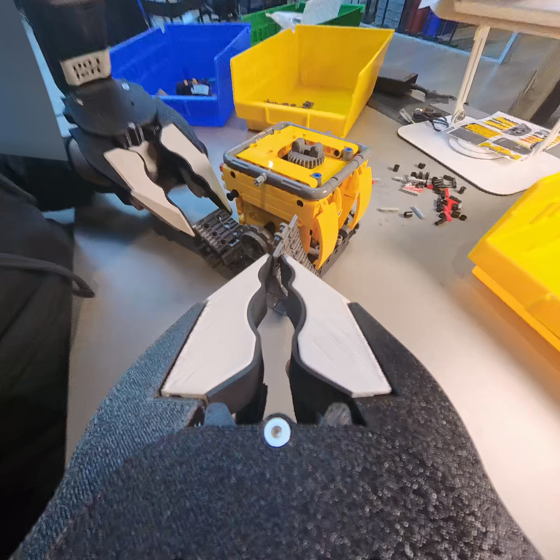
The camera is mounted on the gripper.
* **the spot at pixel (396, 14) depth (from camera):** 374.4 cm
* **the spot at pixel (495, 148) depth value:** 37.0 cm
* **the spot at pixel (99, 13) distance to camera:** 16.2 cm
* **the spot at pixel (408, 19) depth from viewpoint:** 364.8 cm
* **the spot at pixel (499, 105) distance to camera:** 209.9 cm
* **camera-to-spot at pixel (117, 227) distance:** 30.9 cm
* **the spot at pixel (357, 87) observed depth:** 33.5 cm
